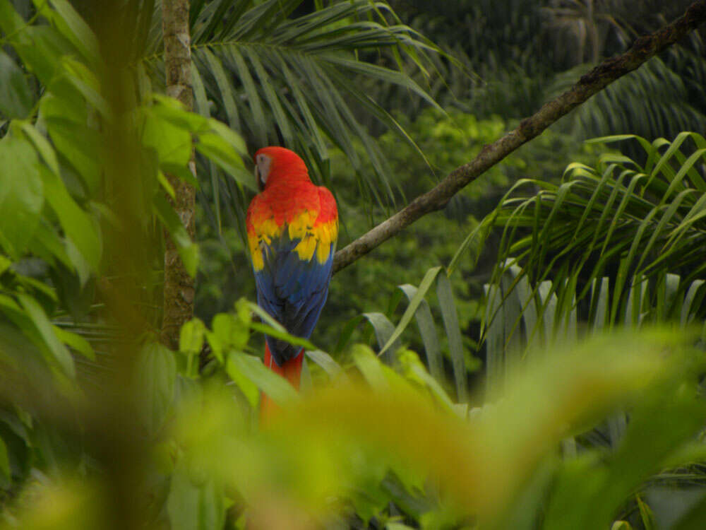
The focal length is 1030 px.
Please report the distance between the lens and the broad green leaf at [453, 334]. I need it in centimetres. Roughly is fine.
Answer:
Approx. 205 cm
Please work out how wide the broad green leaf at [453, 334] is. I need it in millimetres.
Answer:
Approx. 29 mm
